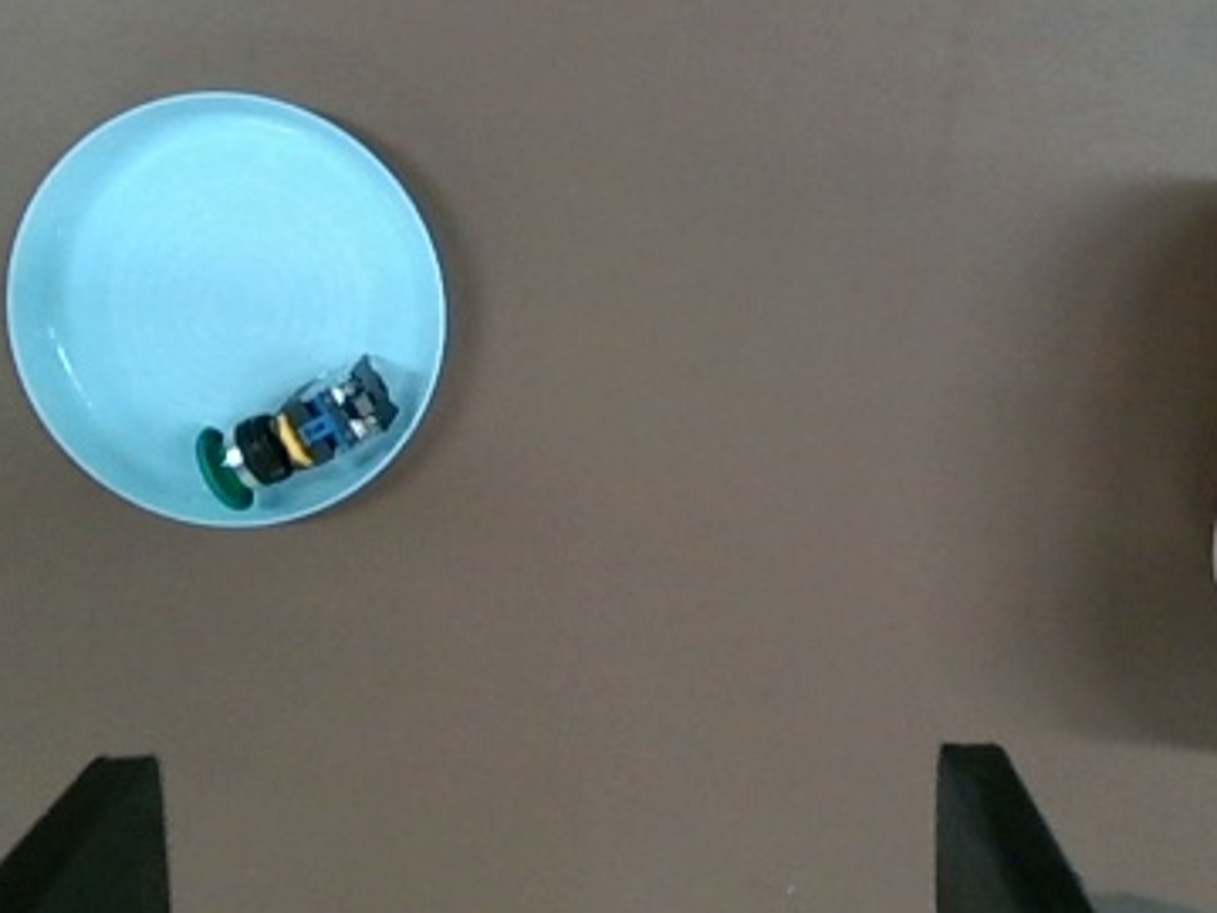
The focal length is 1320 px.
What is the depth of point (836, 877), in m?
0.60
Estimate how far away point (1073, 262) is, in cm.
56.5
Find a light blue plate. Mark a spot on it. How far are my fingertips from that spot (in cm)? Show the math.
Where the fingertips would meet: at (560, 777), depth ≈ 16.4 cm
Light blue plate: at (214, 251), depth ≈ 56.4 cm
Forward = object depth - fingertip depth = 56.4 - 16.4 = 40.0 cm
Right of the fingertips ≈ -17.4 cm
Down from the fingertips ≈ -7.5 cm
Distance = sqrt(forward^2 + right^2 + down^2) = sqrt(40.0^2 + (-17.4)^2 + (-7.5)^2) = 44.3 cm
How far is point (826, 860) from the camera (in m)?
0.60
